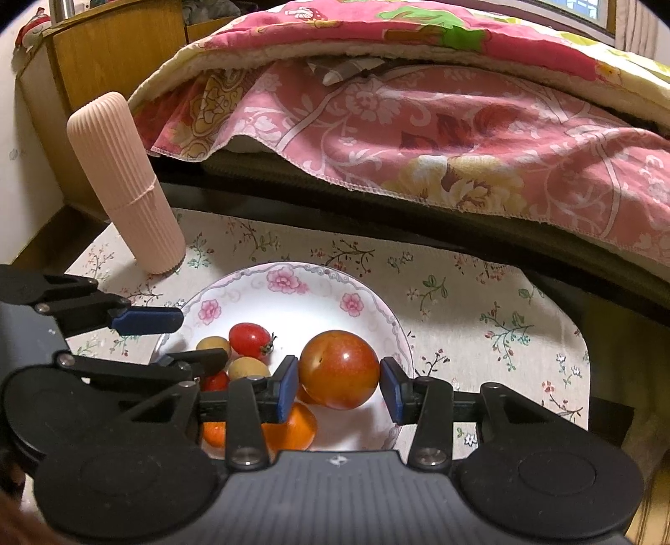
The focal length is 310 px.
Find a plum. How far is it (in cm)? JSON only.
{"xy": [338, 368], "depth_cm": 13.1}
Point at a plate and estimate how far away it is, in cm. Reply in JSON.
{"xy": [293, 272], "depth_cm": 24.0}
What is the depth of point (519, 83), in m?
0.157
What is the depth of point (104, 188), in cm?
19.6
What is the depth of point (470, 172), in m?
0.163
